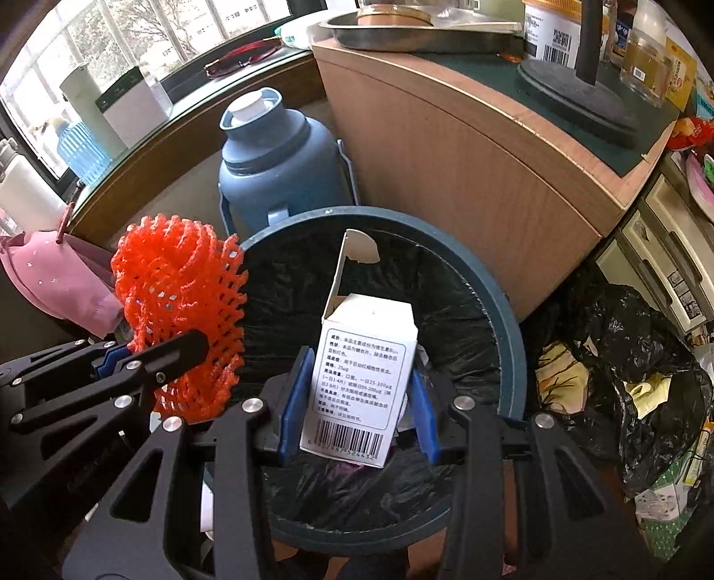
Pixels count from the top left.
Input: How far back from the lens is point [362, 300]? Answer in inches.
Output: approximately 4.7in
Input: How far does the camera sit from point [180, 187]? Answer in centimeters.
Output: approximately 38.1cm
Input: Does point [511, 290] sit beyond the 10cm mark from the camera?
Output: yes
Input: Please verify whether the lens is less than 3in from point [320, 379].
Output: no
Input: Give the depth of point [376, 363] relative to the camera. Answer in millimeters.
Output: approximately 98mm
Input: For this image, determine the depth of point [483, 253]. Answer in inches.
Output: approximately 9.4in
